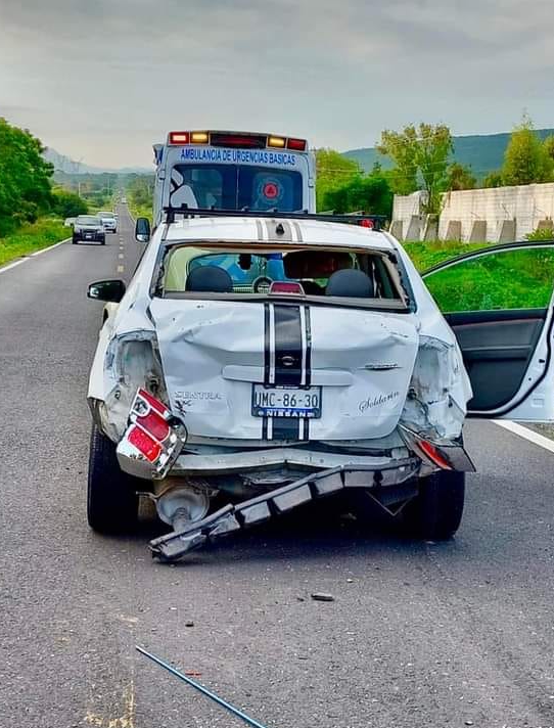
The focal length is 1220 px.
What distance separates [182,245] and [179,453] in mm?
1456

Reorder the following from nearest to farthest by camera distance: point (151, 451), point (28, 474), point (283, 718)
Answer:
point (283, 718), point (151, 451), point (28, 474)

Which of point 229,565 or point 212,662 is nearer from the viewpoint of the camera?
point 212,662

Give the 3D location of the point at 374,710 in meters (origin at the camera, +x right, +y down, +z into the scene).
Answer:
(0.33, 1.17, 4.12)

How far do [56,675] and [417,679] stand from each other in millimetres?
1297

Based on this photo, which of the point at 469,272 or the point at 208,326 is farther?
the point at 469,272

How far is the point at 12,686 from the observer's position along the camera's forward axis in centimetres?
420

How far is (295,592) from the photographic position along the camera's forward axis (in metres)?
5.44

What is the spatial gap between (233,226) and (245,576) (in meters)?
2.45

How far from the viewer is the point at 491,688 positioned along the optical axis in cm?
435

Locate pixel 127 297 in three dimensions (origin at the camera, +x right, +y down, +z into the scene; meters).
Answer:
(-0.80, -0.36, 6.48)

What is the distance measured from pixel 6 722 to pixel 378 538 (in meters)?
2.98

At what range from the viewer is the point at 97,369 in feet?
19.9

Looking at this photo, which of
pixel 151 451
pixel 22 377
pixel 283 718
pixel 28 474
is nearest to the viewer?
pixel 283 718

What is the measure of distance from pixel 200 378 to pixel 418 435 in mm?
1135

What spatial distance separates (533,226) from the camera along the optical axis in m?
55.5

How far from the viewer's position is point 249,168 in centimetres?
1667

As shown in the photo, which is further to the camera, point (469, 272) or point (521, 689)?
point (469, 272)

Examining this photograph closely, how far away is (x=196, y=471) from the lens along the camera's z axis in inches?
232

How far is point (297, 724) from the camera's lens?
398 cm

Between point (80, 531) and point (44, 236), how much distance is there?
2566 inches

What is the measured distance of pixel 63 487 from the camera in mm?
7376

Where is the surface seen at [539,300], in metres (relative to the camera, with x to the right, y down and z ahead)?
(4.85, -1.18, 22.69)
